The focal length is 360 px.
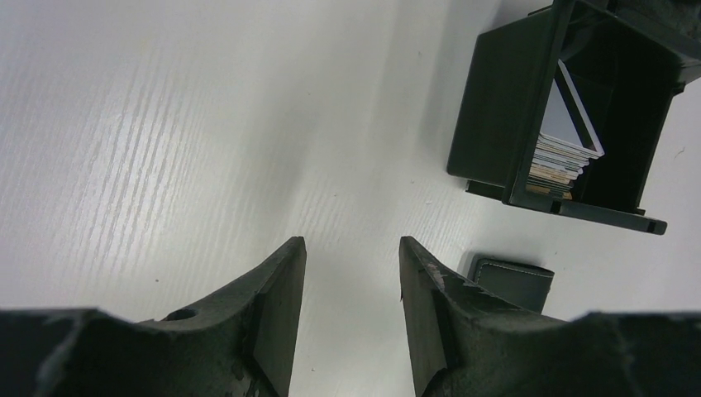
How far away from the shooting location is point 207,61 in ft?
0.651

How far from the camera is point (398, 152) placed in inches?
9.77

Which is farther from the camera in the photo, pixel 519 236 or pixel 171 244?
pixel 519 236

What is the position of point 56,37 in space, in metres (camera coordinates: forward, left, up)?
(0.174, 0.148, 0.080)

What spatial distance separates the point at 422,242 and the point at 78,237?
0.707 ft

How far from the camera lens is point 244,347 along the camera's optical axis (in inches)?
2.65

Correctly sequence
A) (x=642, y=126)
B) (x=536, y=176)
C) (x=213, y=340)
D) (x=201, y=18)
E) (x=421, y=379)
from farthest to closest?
1. (x=642, y=126)
2. (x=536, y=176)
3. (x=201, y=18)
4. (x=421, y=379)
5. (x=213, y=340)

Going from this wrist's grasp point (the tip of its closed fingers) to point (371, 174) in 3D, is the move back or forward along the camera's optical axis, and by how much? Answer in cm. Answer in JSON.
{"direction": "forward", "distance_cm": 9.5}

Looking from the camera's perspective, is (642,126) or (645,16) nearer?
(645,16)

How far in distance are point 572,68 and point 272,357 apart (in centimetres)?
30.5

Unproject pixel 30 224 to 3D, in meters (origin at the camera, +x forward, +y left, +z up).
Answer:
(0.185, 0.171, -0.013)

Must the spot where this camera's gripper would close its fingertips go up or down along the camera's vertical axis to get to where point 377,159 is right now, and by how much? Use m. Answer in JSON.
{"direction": "up", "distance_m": 0.046}

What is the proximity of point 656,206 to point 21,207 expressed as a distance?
50.6cm

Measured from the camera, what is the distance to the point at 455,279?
0.097 meters

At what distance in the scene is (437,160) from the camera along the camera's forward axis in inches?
10.23

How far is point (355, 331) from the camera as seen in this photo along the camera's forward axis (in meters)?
0.264

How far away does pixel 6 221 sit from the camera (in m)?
0.181

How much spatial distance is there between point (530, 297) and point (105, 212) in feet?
1.022

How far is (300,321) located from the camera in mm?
247

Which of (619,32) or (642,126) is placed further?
(642,126)

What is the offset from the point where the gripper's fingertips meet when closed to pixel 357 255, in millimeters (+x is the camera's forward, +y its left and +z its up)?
(103, -3, -21)

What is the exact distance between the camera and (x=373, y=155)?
0.242 m

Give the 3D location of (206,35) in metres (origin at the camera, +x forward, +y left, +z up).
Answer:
(0.196, 0.083, 0.090)

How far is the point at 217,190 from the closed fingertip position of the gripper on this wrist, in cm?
10.6

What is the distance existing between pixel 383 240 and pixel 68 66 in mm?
207

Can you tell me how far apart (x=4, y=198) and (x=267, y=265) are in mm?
168

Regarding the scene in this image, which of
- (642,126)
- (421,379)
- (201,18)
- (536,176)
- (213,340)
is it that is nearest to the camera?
(213,340)
